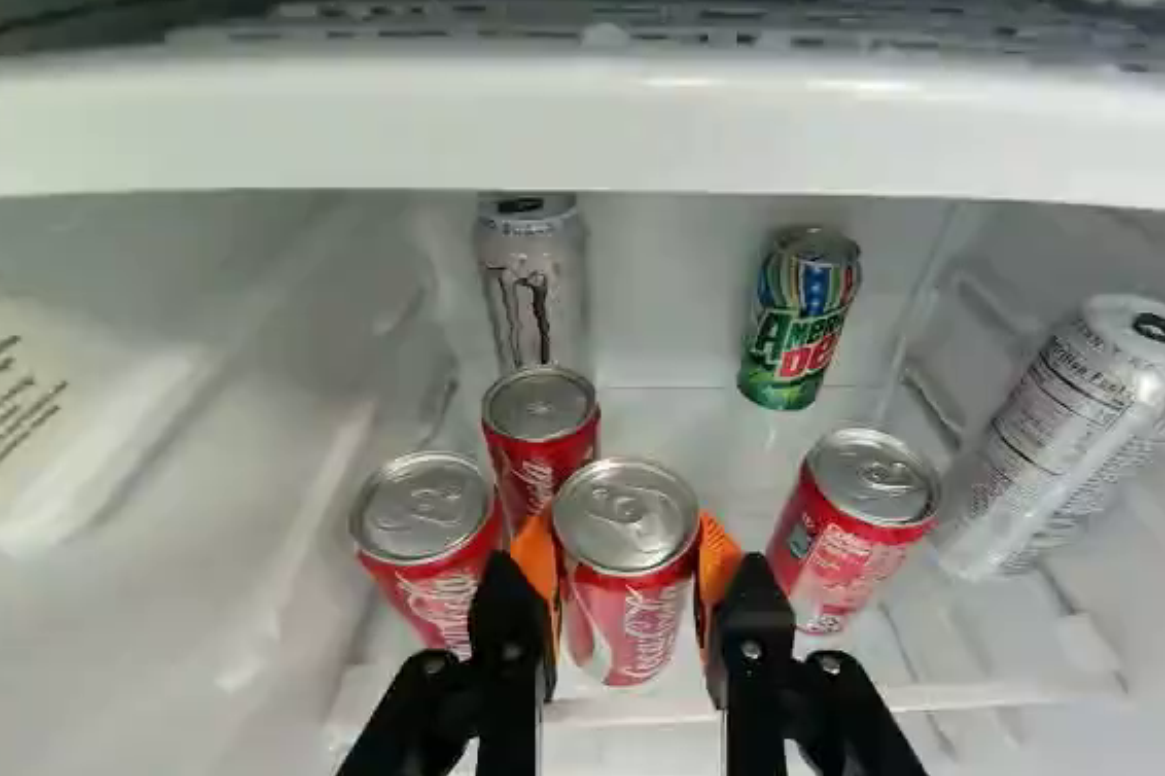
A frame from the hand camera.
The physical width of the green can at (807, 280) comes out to 0.06 meters.
